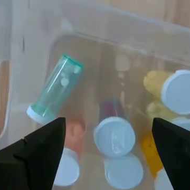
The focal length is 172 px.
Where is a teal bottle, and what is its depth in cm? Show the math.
Position in the image: (55, 89)
Opposite edges: (36, 121), (75, 60)
Size in pixels = √((75 - 36)² + (121 - 60)²) = 72 px
Physical size ≈ 6.3 cm
Depth = focal length · physical size / size in pixels = 172 · 6.3 / 72 = 15.0 cm
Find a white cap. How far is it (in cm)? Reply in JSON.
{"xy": [180, 90], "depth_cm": 10.3}
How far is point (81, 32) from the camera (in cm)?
15.8
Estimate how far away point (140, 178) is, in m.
0.120
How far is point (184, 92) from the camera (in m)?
0.103
